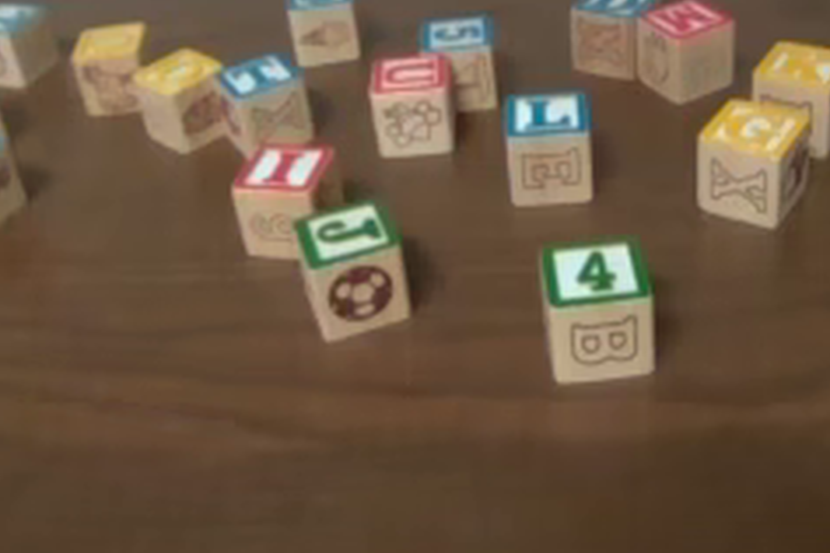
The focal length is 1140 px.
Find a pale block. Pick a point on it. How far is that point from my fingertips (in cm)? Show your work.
Where the fingertips would meet: at (445, 548), depth ≈ 9.5 cm
Pale block: at (751, 169), depth ≈ 38.5 cm
Ahead = object depth - fingertip depth = 38.5 - 9.5 = 29.0 cm
Right of the fingertips ≈ 10.3 cm
Down from the fingertips ≈ -2.2 cm
Straight-line distance = √(ahead² + right² + down²) = √(29.0² + 10.3² + (-2.2)²) = 30.9 cm
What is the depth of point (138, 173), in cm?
46.9
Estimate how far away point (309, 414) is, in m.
0.342
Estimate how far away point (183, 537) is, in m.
0.307
